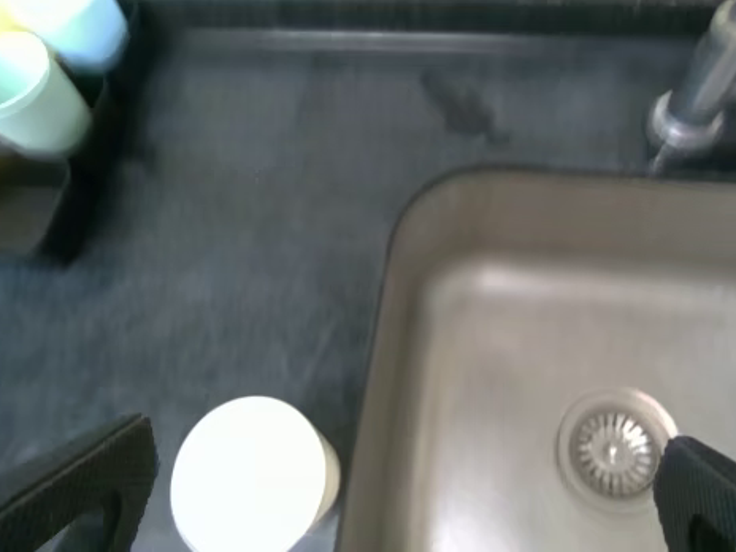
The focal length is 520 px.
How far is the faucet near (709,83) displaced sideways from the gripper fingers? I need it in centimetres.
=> It comes to 20.2 cm to the right.
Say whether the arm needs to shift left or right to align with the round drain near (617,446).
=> From what I can see, right.
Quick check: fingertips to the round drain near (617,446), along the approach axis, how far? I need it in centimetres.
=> 27.0 cm more.
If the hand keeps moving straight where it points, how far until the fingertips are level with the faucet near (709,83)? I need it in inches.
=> That'd be 12.0 in.
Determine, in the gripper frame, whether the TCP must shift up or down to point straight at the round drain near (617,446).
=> You'd move down.
